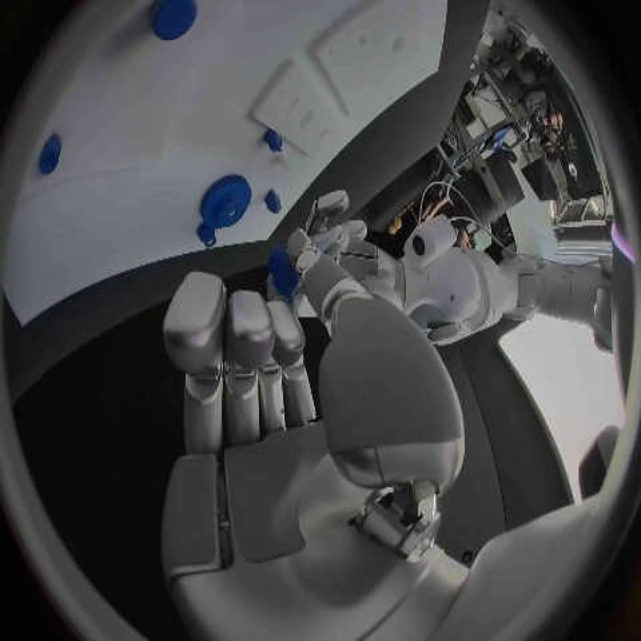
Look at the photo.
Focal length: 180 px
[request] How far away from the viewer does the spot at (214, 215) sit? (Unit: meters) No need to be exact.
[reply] About 0.16 m from the camera.
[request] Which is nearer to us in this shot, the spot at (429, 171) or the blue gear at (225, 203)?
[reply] Pretty sure it's the blue gear at (225, 203).
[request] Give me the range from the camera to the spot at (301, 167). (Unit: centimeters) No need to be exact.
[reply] I'd estimate 22 cm.
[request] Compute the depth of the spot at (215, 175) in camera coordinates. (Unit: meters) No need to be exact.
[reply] Somewhere near 0.14 m.
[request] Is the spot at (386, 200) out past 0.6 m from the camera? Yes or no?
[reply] yes
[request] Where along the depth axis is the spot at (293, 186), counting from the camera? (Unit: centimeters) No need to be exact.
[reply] 25 cm from the camera.
